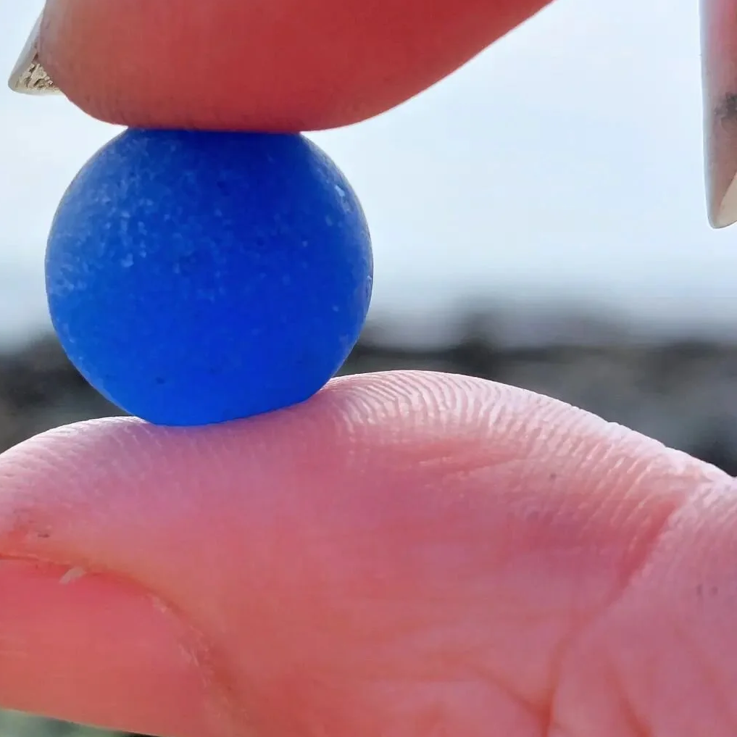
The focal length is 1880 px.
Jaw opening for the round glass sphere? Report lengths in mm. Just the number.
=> 15
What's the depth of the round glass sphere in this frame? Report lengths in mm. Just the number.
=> 86
